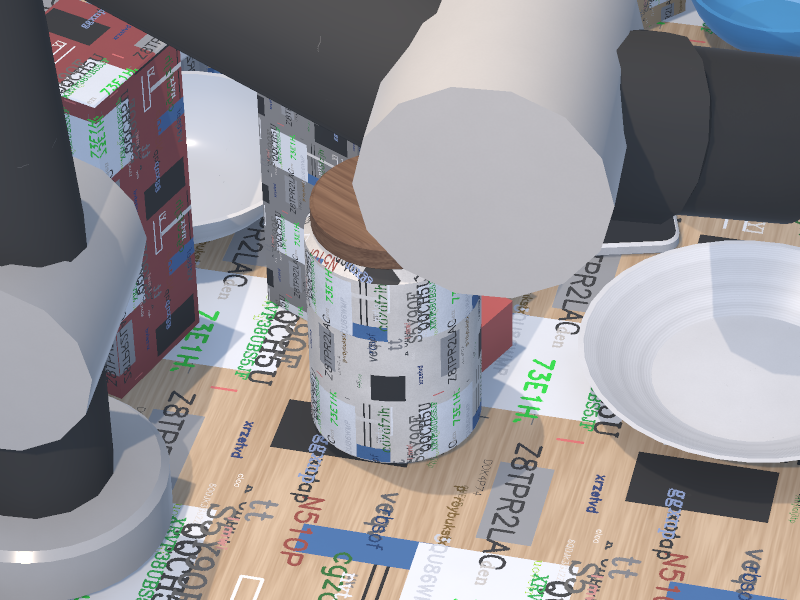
Q: Quick one: depth of the jar at (x=383, y=340)? Use feet. Roughly is fine.
A: The jar at (x=383, y=340) sits about 5 feet away.
Q: Ranking the surface at (x=373, y=168) and the surface at (x=541, y=291) by distance from the camera, which comes out farther?
A: The surface at (x=541, y=291) is more distant.
Q: Compute the depth of the surface at (x=432, y=106) in camera coordinates. Use feet. Roughly is fine.
A: Close to 4 feet.
Q: For the surface at (x=636, y=62) and the surface at (x=761, y=308), whose distance to the camera is larger?
A: The surface at (x=761, y=308) is further.
